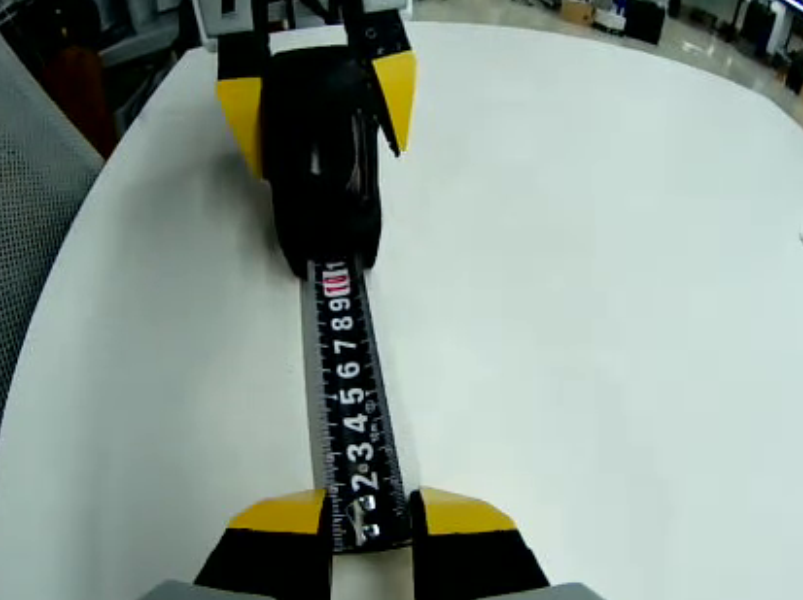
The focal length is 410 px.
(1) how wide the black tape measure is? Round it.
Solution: about 1 in
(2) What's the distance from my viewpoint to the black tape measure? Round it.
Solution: about 5 in
